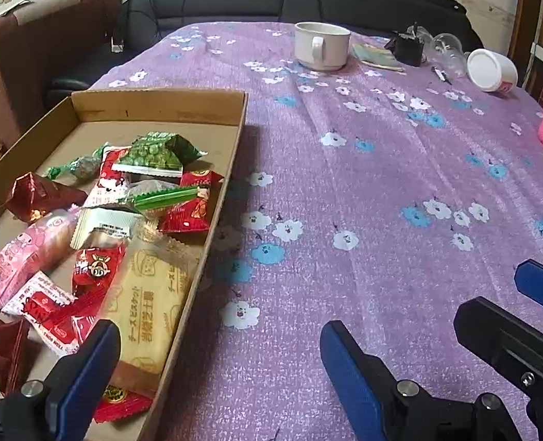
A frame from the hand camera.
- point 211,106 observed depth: 11.4 inches
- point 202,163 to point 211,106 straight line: 2.8 inches
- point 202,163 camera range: 10.0 inches
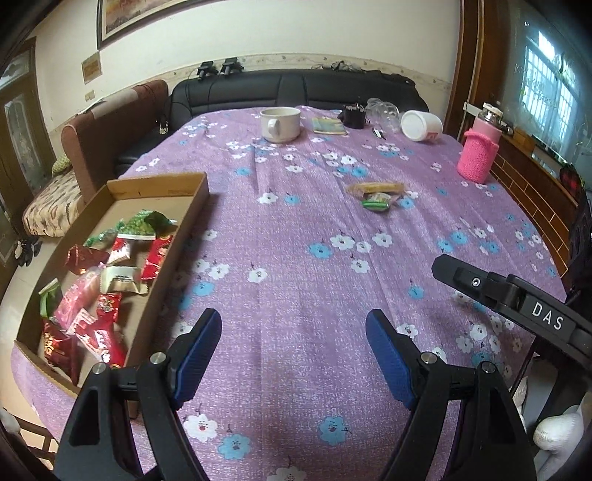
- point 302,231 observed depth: 10.1 inches
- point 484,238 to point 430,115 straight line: 15.4 inches
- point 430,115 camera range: 17.5 inches
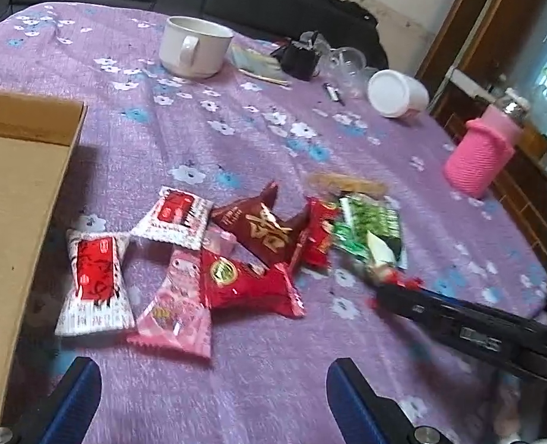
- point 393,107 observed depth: 23.0 inches
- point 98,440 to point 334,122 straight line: 17.8 inches
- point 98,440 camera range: 4.6 inches
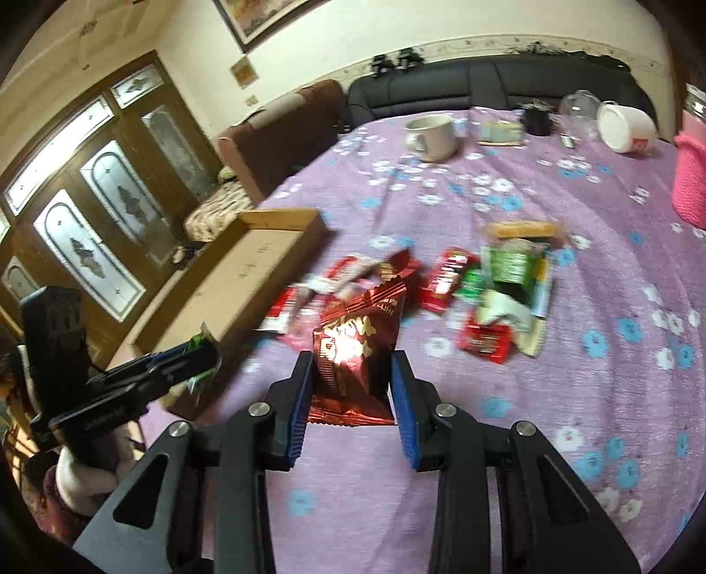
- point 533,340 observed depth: 6.3 inches
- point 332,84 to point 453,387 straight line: 78.2 inches
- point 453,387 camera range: 6.7 inches
